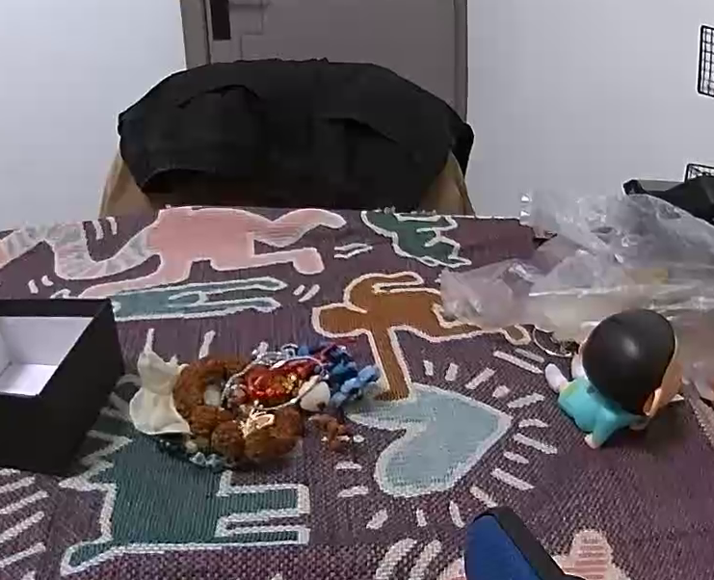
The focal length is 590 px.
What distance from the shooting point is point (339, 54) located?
1.75 m

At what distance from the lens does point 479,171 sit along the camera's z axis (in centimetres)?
185.9

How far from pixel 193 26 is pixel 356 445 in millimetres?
1612

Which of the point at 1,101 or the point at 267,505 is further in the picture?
the point at 1,101

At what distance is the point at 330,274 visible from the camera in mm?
562

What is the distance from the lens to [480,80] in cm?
175.9

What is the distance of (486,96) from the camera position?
5.691 ft

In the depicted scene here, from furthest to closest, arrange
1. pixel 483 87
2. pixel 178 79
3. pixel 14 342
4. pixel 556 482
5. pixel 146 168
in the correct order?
pixel 483 87
pixel 178 79
pixel 146 168
pixel 14 342
pixel 556 482

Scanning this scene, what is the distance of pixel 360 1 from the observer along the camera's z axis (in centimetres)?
168.8

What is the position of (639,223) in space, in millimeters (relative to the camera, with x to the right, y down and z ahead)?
(252, -62, 481)

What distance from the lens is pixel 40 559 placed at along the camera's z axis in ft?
0.81

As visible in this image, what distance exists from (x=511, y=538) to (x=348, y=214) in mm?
570

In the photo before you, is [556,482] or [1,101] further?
[1,101]

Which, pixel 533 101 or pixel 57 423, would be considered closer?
pixel 57 423

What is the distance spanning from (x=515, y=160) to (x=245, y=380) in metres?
1.39

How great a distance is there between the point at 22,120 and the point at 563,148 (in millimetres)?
1563

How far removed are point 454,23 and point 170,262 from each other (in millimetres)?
1552

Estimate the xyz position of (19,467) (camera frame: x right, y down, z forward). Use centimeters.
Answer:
(-19.9, 10.6, 30.3)

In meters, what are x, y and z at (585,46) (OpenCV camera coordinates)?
(0.524, -0.528, 1.164)

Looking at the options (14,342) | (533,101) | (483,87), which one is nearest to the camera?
(14,342)

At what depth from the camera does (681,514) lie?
11.78 inches

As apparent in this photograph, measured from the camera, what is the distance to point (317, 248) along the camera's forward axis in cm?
60.9

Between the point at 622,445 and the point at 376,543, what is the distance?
188mm
